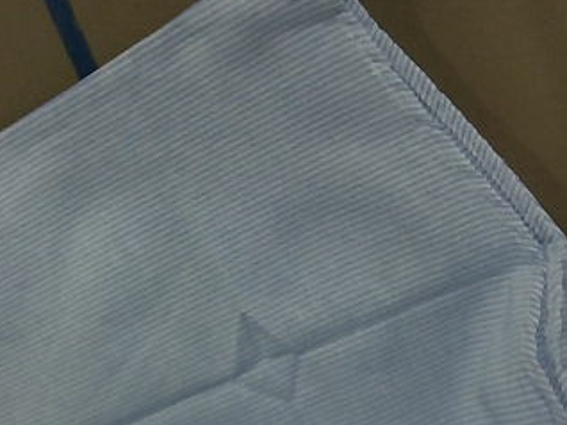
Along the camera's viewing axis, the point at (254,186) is 12 inches out.
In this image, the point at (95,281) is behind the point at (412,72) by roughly 2 inches.
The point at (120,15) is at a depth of 13 inches.
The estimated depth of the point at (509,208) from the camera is 11 inches.
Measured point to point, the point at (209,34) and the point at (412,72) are 3 inches apart.
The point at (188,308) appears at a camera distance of 13 inches.
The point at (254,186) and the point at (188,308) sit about 2 inches from each other.
